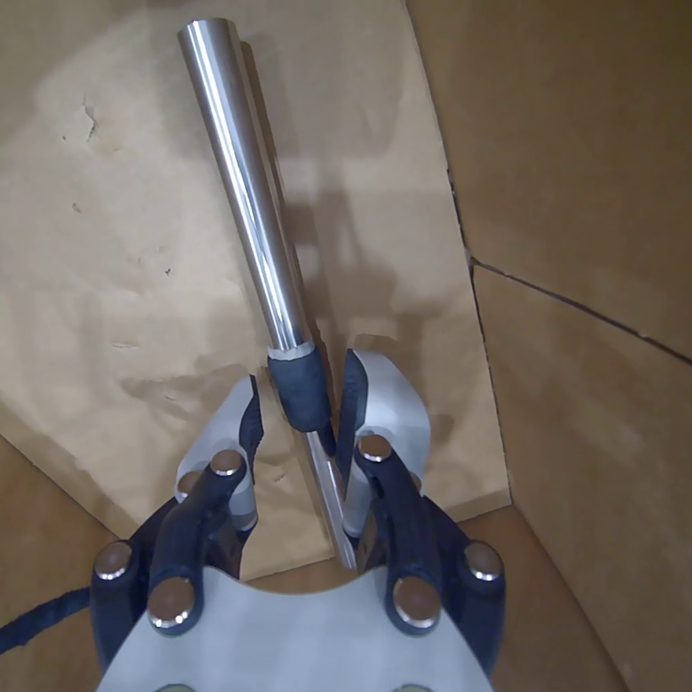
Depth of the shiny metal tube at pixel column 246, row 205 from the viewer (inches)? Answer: 3.8 in.
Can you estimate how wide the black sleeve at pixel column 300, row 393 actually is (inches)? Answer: 0.7 in.
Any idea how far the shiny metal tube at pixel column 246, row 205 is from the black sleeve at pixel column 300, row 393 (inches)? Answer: 2.6 in.
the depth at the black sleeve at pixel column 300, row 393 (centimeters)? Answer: 12.5 cm.
